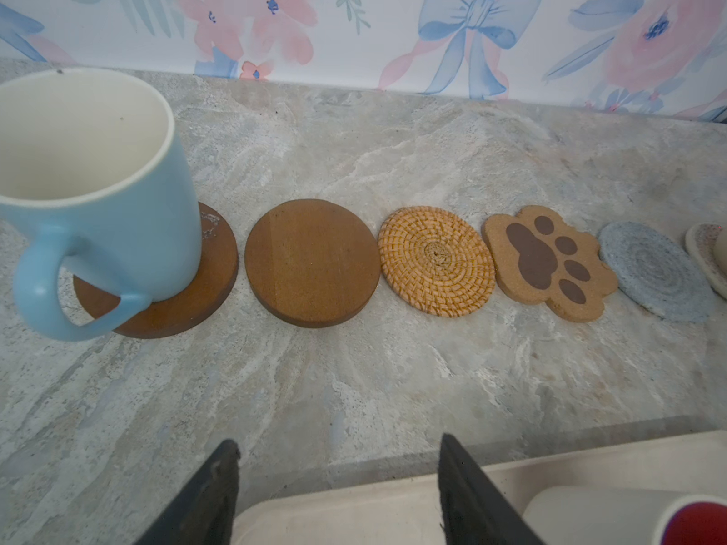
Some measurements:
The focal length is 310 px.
Question: depth of the surface at column 511, row 358
Answer: 9.8 inches.

Question: does the surface at column 194, row 157 sit closer to the lens than the coasters at column 311, row 262 does
Reply YES or NO.
Answer: NO.

Question: Depth estimate for the surface at column 263, row 412, please.
Answer: 7.4 inches.

